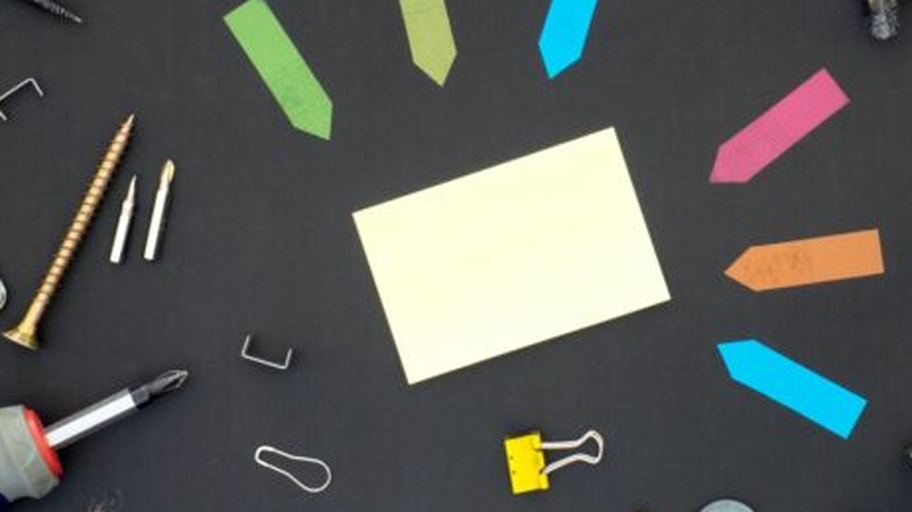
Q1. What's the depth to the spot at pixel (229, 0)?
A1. About 47.6 centimetres.

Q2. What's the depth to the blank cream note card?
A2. About 47.5 centimetres.

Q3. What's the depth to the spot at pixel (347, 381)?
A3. About 47.6 centimetres.

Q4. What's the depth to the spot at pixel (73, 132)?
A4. About 47.7 centimetres.

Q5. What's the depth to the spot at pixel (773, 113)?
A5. About 47.4 centimetres.

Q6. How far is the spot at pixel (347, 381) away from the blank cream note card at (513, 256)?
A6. About 5.9 centimetres.

